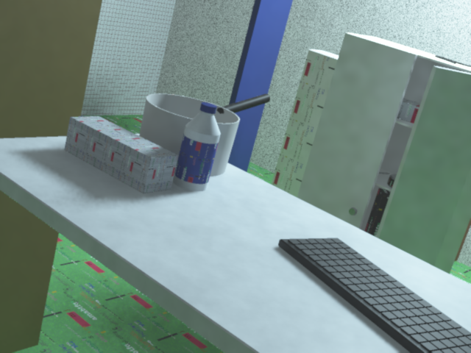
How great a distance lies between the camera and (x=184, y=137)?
1287mm

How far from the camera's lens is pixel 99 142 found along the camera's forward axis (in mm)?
1274

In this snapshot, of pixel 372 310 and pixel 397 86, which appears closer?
pixel 372 310

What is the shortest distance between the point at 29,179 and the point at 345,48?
1410mm

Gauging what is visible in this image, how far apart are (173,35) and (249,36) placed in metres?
1.694

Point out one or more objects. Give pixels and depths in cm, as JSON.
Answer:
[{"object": "box", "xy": [121, 154], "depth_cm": 124.2}]

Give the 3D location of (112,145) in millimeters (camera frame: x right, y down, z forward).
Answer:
(-225, -57, 1255)

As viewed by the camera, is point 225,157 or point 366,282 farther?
point 225,157

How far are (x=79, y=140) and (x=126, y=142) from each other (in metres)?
0.113

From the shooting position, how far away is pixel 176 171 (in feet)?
4.289

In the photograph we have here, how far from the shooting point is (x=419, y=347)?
898 mm

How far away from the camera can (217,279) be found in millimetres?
970

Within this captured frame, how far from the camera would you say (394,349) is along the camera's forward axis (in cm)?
90.5

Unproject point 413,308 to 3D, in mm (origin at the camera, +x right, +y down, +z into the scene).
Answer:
(259, 193, 1004)

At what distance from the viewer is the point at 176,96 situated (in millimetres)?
1517

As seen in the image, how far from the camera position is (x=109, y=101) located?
4782 millimetres

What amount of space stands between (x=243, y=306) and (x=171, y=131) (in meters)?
0.531

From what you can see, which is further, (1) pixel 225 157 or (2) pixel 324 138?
(2) pixel 324 138
